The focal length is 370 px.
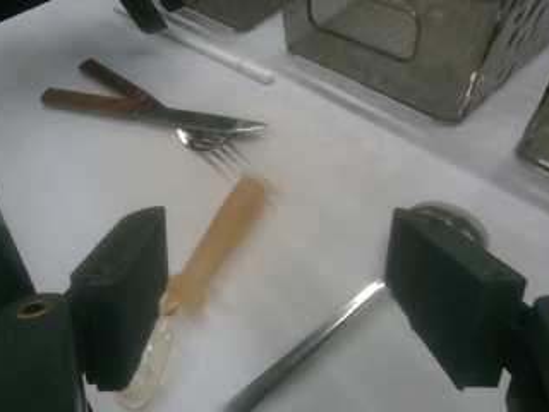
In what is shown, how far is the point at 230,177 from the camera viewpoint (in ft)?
0.757

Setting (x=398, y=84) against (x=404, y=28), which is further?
(x=398, y=84)

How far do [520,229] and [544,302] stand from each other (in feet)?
0.474

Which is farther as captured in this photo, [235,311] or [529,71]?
[529,71]

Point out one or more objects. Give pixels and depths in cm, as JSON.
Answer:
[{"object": "metal spoon", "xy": [318, 339], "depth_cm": 16.7}, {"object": "wooden-handled knife", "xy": [138, 105], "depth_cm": 27.5}, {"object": "tan-handled spoon", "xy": [218, 236], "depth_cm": 19.3}]

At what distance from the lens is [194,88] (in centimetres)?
29.2

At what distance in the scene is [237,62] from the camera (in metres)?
0.304

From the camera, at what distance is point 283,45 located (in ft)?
1.027

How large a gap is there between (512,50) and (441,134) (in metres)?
0.058

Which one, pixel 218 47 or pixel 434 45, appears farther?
pixel 218 47

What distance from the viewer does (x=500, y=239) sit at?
7.41 inches

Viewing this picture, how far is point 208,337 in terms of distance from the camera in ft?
0.566

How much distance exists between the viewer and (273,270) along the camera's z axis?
19.0cm

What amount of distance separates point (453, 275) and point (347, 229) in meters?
0.125

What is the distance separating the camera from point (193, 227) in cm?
21.1

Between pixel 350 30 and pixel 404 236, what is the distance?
0.193 meters

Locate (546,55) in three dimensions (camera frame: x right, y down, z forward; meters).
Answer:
(0.181, -0.101, 0.265)

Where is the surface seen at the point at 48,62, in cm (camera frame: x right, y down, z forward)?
(-22.0, -14.0, 34.5)
